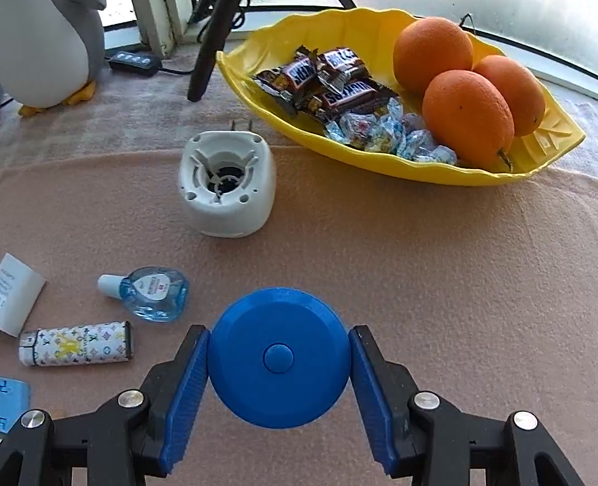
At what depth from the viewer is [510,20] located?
1.051 ft

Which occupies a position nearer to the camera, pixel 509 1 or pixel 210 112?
pixel 210 112

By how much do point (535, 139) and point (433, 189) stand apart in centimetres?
13.0

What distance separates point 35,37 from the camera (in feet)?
0.67

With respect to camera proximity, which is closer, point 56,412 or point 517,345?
point 56,412

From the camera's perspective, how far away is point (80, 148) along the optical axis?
0.823 feet

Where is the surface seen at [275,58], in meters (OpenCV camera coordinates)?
(-0.018, -0.155, 0.259)

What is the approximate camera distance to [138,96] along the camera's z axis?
281mm

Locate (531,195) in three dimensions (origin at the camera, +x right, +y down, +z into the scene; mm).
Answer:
(196, -40, 241)

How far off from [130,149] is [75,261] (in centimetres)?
10.4

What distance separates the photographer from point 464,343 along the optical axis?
0.599ft

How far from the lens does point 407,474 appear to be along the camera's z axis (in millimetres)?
62

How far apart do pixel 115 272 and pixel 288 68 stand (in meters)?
0.19

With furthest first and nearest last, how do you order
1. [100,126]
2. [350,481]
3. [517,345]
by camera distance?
1. [100,126]
2. [517,345]
3. [350,481]

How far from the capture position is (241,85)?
0.727 feet

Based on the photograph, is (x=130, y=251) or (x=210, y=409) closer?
(x=210, y=409)

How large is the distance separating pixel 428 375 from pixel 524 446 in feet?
0.41

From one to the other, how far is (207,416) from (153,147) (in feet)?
0.67

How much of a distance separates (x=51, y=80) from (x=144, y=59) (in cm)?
10.2

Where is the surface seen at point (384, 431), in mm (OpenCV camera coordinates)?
(20, 44, 70)

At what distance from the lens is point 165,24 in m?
0.29

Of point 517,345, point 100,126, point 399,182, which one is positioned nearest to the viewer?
point 517,345

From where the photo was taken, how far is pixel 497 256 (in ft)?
0.69
